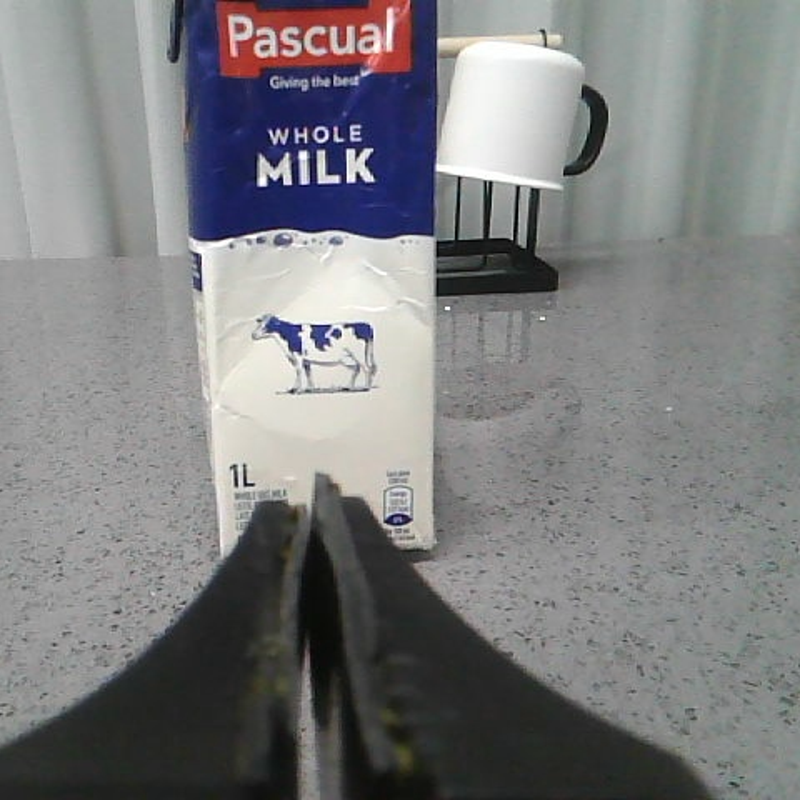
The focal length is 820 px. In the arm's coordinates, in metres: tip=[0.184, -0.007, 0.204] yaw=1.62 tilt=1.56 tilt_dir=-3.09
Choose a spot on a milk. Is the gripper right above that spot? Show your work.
Milk: at (312, 92)
Going straight down, the gripper lands: below the image
Gap right in the image ≈ 0.004 m
Gap up in the image ≈ 0.154 m
Image right, in the arm's axes = (cos(yaw), sin(yaw)) = (cos(1.62), sin(1.62)) = (-0.049, 0.999)
Image up, in the arm's axes = (-sin(yaw), cos(yaw)) = (-0.999, -0.049)
Move = gap right * image right + gap up * image up = 0.004 * (-0.049, 0.999) + 0.154 * (-0.999, -0.049) = (-0.154, -0.004) m
New position = tip + move = (0.184, -0.007) + (-0.154, -0.004) = (0.030, -0.011) m
Distance to move = sqrt((-0.154)^2 + (-0.004)^2) = 0.154 m
Lined up (within 0.02 m)? 0.154 >= 0.02, so no
